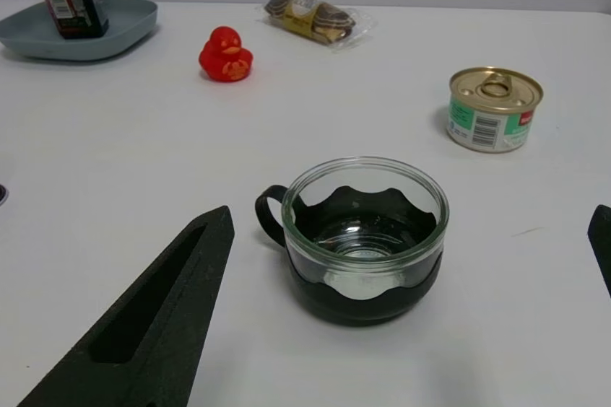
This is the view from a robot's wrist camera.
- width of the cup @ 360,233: 78 mm.
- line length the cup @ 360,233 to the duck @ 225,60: 240 mm.
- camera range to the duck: 400 mm.
